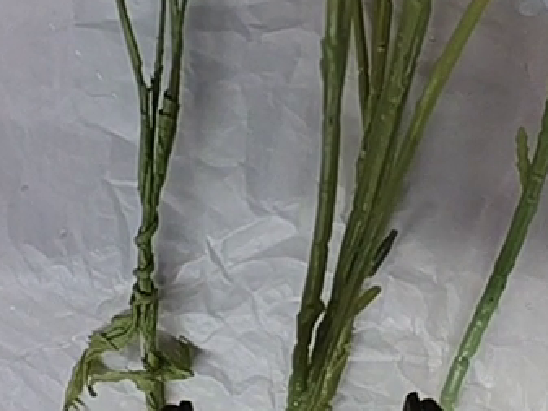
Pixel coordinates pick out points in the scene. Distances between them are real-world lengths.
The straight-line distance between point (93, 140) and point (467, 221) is 12 cm.
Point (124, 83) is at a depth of 17 cm.
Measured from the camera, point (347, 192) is 16 cm away.
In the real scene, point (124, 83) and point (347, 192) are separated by 8 cm, point to point.
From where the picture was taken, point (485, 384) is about 15 cm away.
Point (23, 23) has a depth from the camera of 18 cm.
